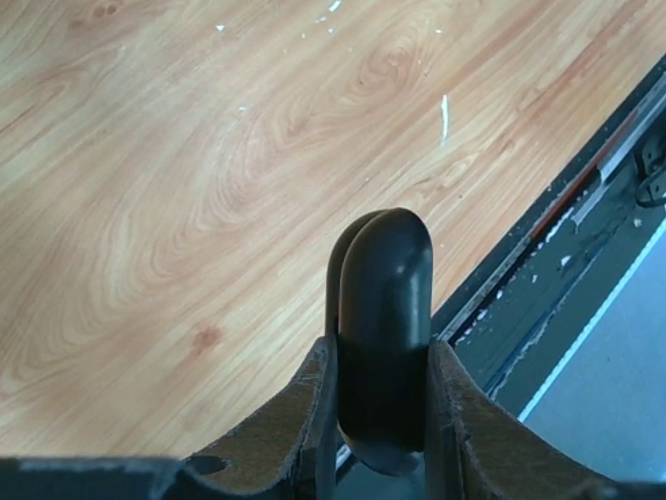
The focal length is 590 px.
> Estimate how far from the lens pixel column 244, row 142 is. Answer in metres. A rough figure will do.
0.32 metres
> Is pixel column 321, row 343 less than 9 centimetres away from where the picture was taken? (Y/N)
N
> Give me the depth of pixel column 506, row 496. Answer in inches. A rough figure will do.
2 inches
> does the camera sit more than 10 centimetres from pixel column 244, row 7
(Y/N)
Y
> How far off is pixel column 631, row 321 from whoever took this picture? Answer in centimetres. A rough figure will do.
59 centimetres
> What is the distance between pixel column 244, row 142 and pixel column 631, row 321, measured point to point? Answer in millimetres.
469 millimetres
